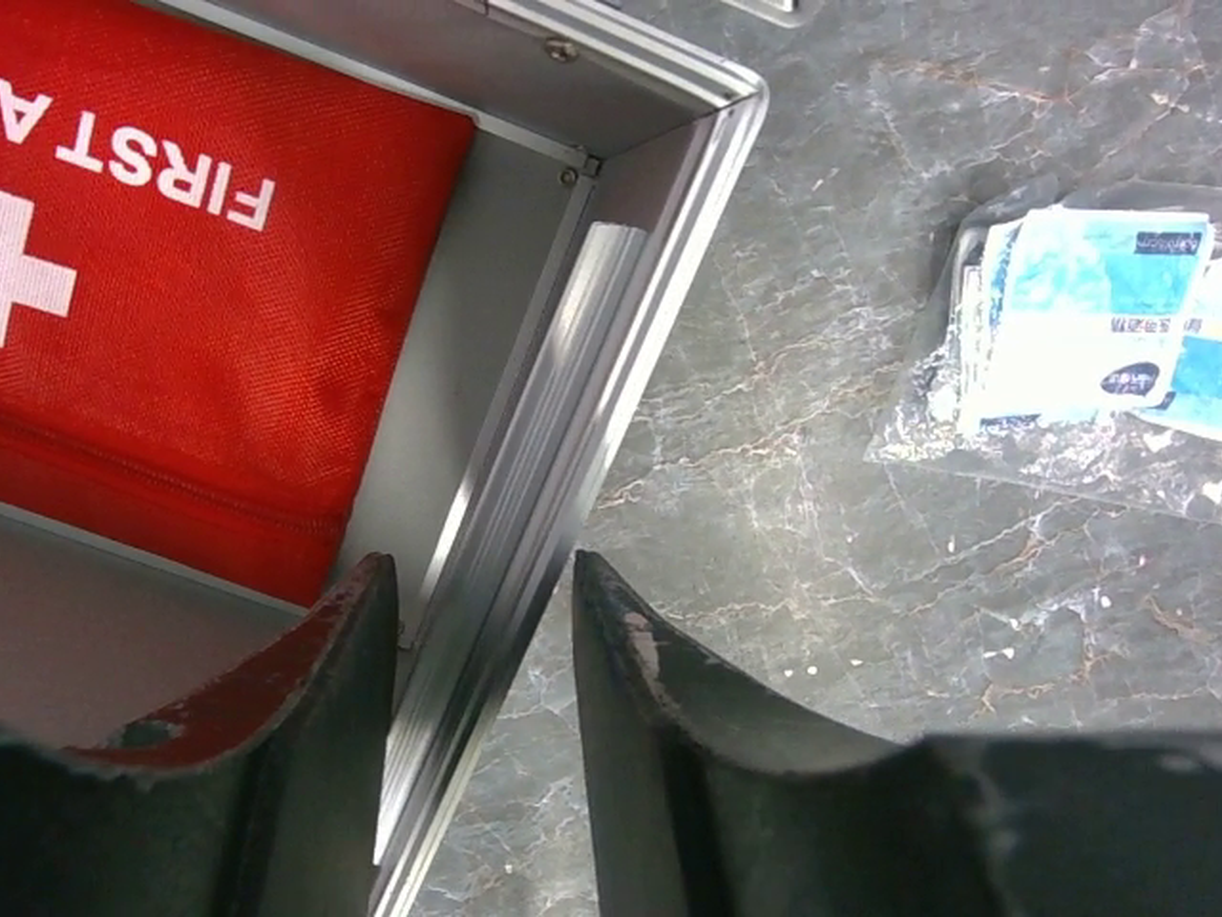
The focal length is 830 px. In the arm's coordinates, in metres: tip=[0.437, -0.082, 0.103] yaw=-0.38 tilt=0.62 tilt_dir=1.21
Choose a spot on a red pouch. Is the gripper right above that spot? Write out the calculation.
Red pouch: pixel (56, 220)
Where the gripper would land: (483, 564)
Gap right in the picture ≈ -0.102 m
Gap up in the picture ≈ 0.062 m
Picture right, in the arm's axes = (cos(yaw), sin(yaw)) = (cos(-0.38), sin(-0.38)) = (0.929, -0.371)
Picture up, in the arm's axes = (-sin(yaw), cos(yaw)) = (0.371, 0.929)
Move = gap right * picture right + gap up * picture up = -0.102 * (0.929, -0.371) + 0.062 * (0.371, 0.929) = (-0.072, 0.095) m
Target = tip + move = (0.437, -0.082) + (-0.072, 0.095) = (0.365, 0.013) m
Length of the move = sqrt((-0.072)^2 + 0.095^2) = 0.119 m
Lined up (within 0.02 m)? 0.119 >= 0.02, so no
